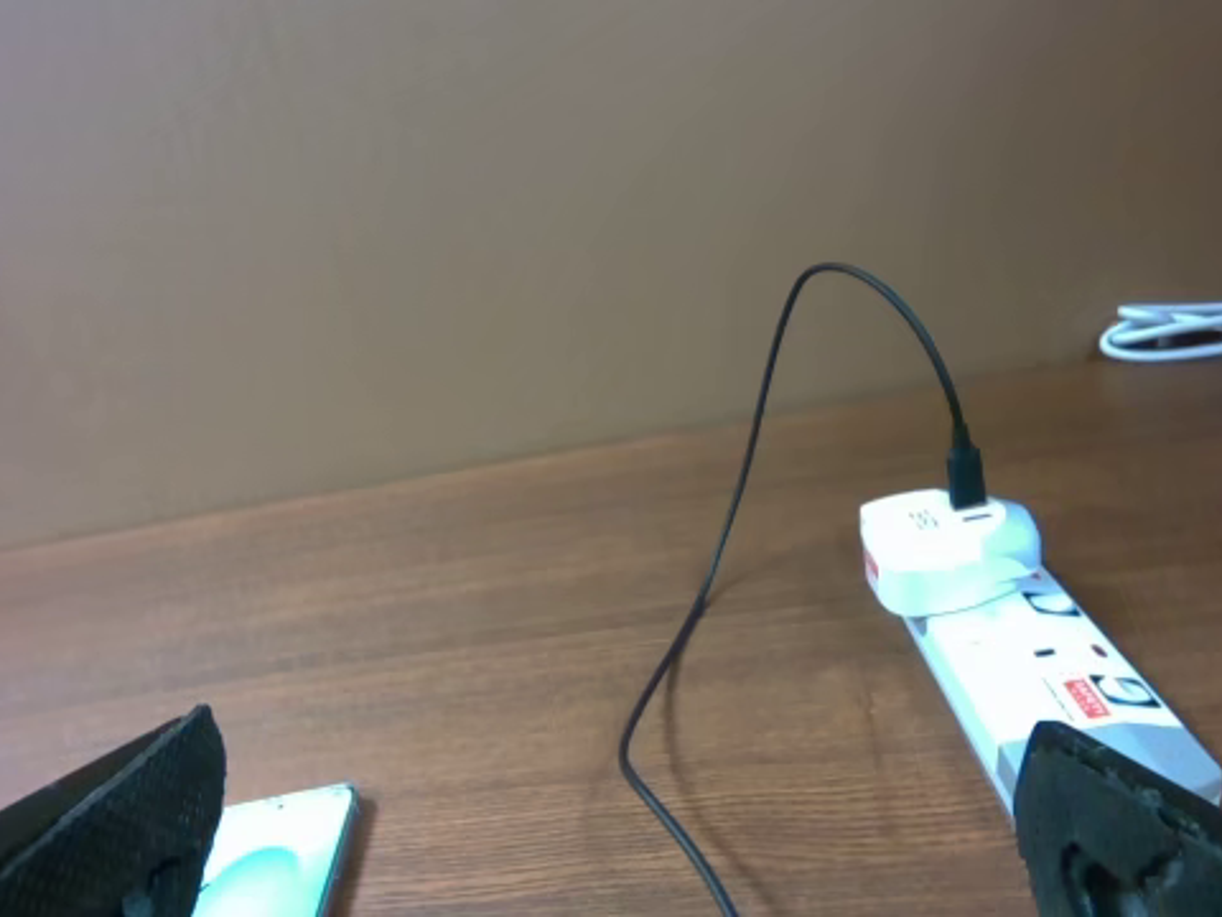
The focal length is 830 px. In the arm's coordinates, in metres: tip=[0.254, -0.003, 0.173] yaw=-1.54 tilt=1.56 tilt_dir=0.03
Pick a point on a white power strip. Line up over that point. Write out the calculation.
White power strip: pixel (1027, 666)
Where the gripper would land: below the picture
Gap right in the picture ≈ 0.125 m
Gap up in the picture ≈ 0.177 m
Picture right, in the arm's axes = (cos(yaw), sin(yaw)) = (cos(-1.54), sin(-1.54)) = (0.031, -1.000)
Picture up, in the arm's axes = (-sin(yaw), cos(yaw)) = (1.000, 0.031)
Move = gap right × picture right + gap up × picture up = 0.125 × (0.031, -1.000) + 0.177 × (1.000, 0.031) = (0.181, -0.120) m
New position = tip + move = (0.254, -0.003) + (0.181, -0.120) = (0.435, -0.123) m
Distance to move = √(0.181² + (-0.120)²) = 0.217 m
Lined up to begin with (within 0.02 m)? 0.217 ≥ 0.02, so no
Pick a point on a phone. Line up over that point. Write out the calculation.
Phone: pixel (281, 836)
Where the gripper would land: below the picture
Gap right in the picture ≈ -0.180 m
Gap up in the picture ≈ 0.167 m
Picture right, in the arm's axes = (cos(yaw), sin(yaw)) = (cos(-1.54), sin(-1.54)) = (0.031, -1.000)
Picture up, in the arm's axes = (-sin(yaw), cos(yaw)) = (1.000, 0.031)
Move = gap right × picture right + gap up × picture up = -0.180 × (0.031, -1.000) + 0.167 × (1.000, 0.031) = (0.161, 0.185) m
New position = tip + move = (0.254, -0.003) + (0.161, 0.185) = (0.415, 0.182) m
Distance to move = √(0.161² + 0.185²) = 0.245 m
Lined up to begin with (within 0.02 m)? 0.245 ≥ 0.02, so no
